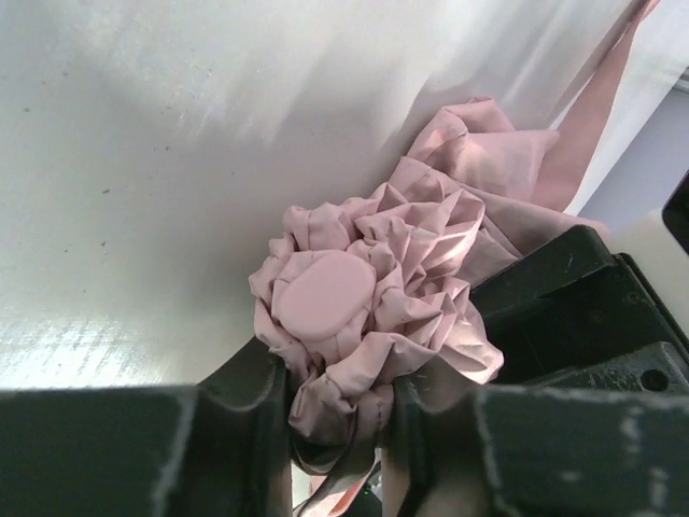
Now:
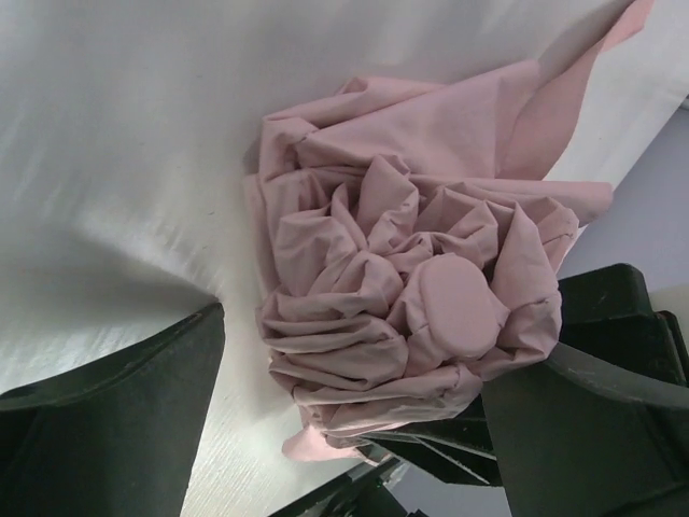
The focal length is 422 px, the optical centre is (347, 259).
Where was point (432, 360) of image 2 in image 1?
moved
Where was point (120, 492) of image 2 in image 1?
on the gripper
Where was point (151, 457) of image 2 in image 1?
on the gripper
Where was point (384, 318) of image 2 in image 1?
moved
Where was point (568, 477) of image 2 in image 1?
on the gripper
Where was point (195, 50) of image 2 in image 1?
out of view
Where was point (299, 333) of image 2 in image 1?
moved
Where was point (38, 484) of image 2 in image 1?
on the gripper
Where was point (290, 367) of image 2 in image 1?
moved
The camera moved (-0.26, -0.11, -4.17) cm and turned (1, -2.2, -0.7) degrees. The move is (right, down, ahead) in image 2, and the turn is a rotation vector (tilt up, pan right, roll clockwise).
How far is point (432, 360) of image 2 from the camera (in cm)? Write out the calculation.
In image 1: it moved, so can't triangulate
Depth ≈ 9.4 cm
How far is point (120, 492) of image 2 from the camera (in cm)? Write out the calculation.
In image 1: it moves with the camera, so can't triangulate
Depth ≈ 8.2 cm
